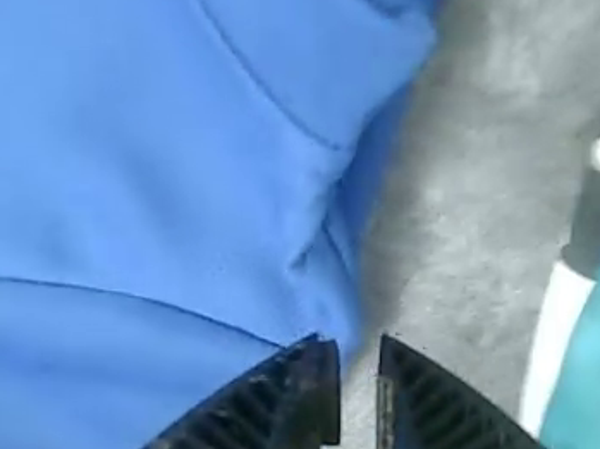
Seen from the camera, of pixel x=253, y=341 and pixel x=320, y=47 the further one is pixel x=253, y=341.
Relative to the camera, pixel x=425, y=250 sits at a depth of 156 millimetres.
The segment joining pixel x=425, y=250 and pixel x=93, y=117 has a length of 69 millimetres.
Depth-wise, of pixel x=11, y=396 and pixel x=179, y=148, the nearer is pixel x=179, y=148.
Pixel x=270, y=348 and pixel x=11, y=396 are 64 millimetres apart.
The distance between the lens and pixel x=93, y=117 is 154 millimetres.
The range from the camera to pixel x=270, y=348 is 170 millimetres.
